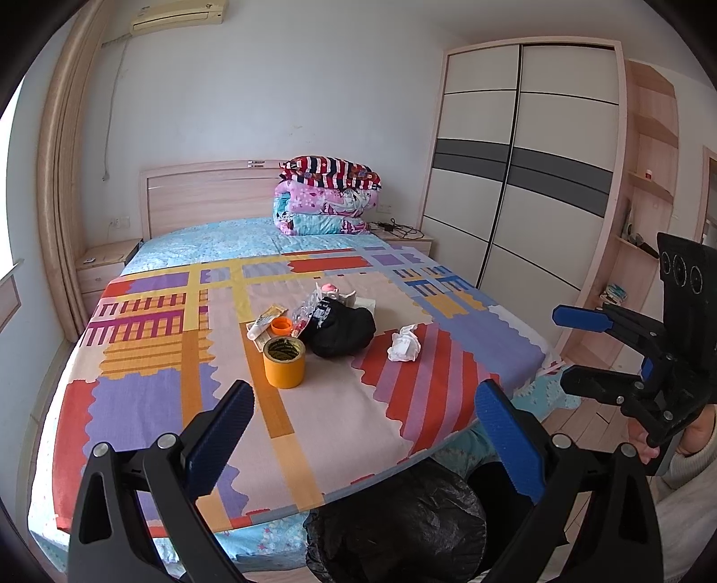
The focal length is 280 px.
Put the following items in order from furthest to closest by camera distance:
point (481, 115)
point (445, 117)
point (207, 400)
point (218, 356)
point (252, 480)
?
point (445, 117) → point (481, 115) → point (218, 356) → point (207, 400) → point (252, 480)

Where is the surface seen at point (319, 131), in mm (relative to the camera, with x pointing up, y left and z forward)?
(1340, 361, 1773)

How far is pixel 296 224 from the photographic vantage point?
163.6 cm

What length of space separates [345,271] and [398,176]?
2.016 m

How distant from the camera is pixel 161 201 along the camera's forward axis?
145.8 centimetres

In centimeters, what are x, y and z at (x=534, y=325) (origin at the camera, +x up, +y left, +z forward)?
(-12.9, -118.9, 168.2)

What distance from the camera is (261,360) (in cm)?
32.0

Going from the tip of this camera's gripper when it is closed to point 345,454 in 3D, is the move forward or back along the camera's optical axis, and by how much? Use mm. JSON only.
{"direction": "forward", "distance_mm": 103}

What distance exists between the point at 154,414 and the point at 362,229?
178.7 centimetres

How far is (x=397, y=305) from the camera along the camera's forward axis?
487mm

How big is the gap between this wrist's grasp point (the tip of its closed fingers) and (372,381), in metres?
0.200

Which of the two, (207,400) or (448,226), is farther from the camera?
(448,226)

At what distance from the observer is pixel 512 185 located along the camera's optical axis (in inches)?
65.56

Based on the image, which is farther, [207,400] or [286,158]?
[286,158]

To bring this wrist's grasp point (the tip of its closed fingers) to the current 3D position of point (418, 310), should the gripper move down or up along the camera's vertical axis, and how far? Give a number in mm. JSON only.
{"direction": "up", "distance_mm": 29}

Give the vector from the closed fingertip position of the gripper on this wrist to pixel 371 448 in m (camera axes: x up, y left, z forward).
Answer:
(-0.103, -0.005, 0.114)

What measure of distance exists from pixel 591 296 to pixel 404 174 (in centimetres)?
182.6

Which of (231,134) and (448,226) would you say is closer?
(231,134)

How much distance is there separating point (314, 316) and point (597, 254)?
66.64 inches

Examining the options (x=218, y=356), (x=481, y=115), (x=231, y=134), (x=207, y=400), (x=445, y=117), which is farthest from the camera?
(x=445, y=117)

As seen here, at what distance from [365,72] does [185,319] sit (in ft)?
7.637

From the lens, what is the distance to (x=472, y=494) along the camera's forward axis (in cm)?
30.0

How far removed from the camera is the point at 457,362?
0.376 meters

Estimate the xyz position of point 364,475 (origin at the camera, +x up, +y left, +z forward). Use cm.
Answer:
(-16.0, 0.2, 22.7)

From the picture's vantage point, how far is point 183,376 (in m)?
0.267

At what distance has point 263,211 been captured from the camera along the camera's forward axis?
1.907 meters

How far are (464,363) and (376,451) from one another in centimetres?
19.4
